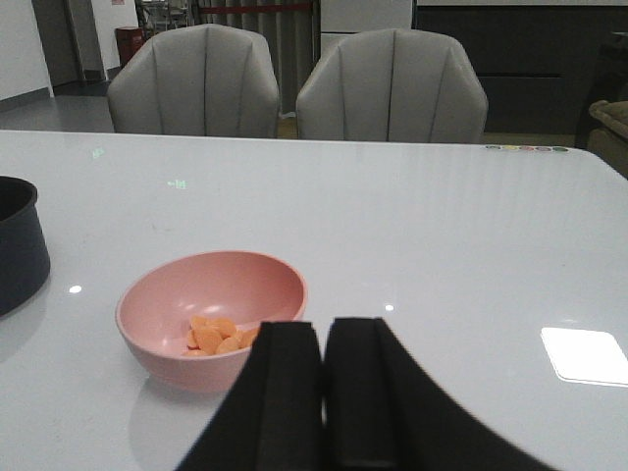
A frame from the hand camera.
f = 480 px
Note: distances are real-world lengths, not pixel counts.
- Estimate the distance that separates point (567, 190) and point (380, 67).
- 0.735 m
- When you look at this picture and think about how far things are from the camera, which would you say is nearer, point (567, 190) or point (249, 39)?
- Point (567, 190)
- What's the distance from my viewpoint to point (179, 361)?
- 0.295 m
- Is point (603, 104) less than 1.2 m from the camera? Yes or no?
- No
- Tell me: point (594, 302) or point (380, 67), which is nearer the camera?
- Point (594, 302)
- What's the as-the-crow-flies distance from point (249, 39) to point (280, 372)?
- 1.379 m
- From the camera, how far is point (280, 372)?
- 0.090 m
